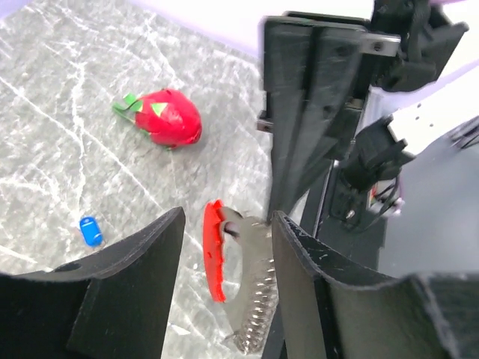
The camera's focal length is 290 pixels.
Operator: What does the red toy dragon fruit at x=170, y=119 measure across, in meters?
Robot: 0.116 meters.
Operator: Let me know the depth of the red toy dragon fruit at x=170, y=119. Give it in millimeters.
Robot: 454 millimeters.
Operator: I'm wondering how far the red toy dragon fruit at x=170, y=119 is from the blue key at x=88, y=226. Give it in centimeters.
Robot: 19.9 centimeters.
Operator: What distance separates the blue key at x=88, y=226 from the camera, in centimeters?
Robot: 42.4 centimeters.
